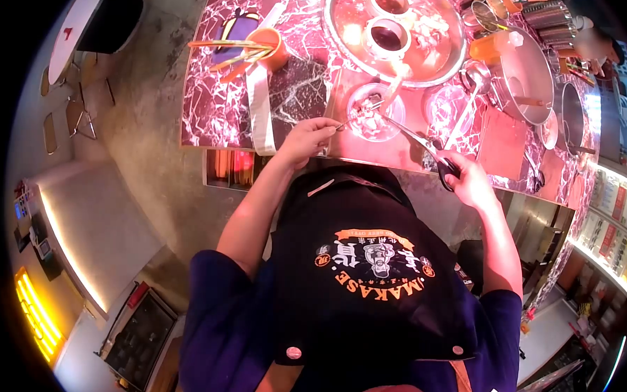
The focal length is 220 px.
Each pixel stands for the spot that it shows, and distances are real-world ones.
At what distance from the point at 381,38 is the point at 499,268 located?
2.165 feet

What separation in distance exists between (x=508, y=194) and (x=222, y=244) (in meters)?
2.19

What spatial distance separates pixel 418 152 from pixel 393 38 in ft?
1.19

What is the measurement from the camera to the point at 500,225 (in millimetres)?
276

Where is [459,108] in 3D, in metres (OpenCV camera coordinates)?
(0.427, -0.265, 0.492)

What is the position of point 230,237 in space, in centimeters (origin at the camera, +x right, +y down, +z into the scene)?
(-15.5, 7.6, 37.3)

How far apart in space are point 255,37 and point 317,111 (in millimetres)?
247

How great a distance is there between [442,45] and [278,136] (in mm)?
593

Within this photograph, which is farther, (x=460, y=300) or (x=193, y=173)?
(x=193, y=173)

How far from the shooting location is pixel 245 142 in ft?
1.81

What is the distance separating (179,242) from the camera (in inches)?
57.34

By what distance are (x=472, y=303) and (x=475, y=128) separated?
55.2 centimetres

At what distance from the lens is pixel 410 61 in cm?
53.1

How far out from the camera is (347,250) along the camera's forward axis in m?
0.27

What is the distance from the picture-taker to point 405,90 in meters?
0.49

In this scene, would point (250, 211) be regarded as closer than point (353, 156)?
Yes

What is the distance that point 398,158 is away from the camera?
0.55m

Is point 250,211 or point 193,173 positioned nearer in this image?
point 250,211

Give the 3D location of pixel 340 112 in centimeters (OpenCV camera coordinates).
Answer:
(6.6, -21.2, 51.6)

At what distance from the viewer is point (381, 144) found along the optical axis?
54.2 cm

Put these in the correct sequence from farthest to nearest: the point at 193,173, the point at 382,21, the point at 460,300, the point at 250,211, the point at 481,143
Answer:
the point at 193,173
the point at 481,143
the point at 382,21
the point at 250,211
the point at 460,300

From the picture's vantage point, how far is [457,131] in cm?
50.8

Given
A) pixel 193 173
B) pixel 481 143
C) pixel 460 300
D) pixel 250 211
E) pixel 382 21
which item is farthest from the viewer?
pixel 193 173
